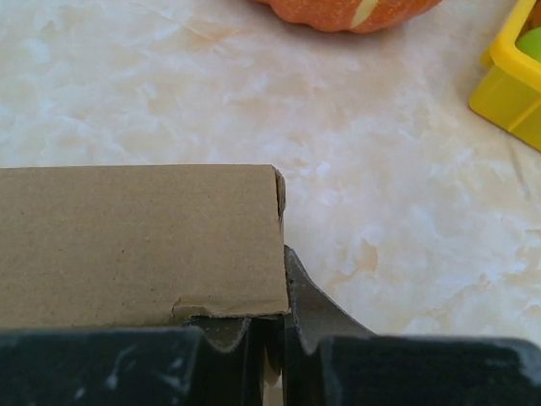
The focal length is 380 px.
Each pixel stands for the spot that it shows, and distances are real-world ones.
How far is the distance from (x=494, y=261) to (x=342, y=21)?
198 millimetres

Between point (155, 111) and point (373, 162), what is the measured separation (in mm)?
151

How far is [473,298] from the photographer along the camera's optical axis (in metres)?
0.226

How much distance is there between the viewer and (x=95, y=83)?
25.7cm

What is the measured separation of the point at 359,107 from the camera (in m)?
0.286

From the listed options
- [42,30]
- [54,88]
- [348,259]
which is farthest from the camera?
[42,30]

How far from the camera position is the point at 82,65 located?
262 millimetres

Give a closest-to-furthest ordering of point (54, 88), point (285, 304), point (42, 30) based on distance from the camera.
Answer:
point (285, 304), point (54, 88), point (42, 30)

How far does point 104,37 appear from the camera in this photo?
278mm

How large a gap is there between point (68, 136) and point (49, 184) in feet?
0.464

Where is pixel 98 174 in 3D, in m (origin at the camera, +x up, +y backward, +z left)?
(0.008, -0.113, 0.050)

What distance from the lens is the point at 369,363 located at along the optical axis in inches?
1.25

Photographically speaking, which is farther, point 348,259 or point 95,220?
point 348,259

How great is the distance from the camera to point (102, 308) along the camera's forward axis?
9.2 centimetres

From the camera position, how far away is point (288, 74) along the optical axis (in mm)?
290

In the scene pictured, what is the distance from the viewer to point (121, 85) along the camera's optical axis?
0.259m

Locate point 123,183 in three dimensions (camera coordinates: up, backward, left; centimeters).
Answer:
(0.6, -11.1, 4.2)

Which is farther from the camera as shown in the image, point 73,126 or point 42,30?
point 42,30

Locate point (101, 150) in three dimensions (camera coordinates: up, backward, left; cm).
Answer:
(3.2, -23.4, 10.2)

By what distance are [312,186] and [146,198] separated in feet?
0.497

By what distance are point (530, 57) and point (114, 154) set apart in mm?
278

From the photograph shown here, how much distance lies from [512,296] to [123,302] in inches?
9.25

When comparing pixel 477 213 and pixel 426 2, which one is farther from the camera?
pixel 426 2
